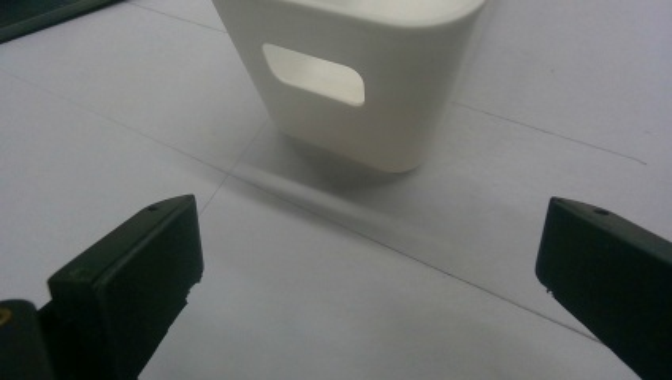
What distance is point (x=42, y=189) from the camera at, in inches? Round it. Roughly 8 inches
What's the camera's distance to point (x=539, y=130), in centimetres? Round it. Roughly 19 centimetres
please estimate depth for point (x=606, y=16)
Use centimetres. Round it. Roughly 22 centimetres
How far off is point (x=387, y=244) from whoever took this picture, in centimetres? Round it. Roughly 16 centimetres
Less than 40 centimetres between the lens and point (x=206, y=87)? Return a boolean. True
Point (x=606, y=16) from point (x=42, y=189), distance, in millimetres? Roughly 358 millimetres
